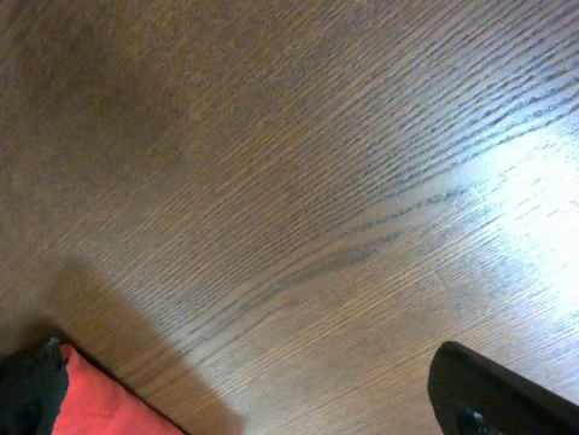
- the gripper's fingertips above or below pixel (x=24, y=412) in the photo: above
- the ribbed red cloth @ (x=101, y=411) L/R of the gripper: left
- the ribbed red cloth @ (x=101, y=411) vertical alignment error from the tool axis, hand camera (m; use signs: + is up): -0.129
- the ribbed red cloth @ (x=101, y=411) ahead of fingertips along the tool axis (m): 0.089
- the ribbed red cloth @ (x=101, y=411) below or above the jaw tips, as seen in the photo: below
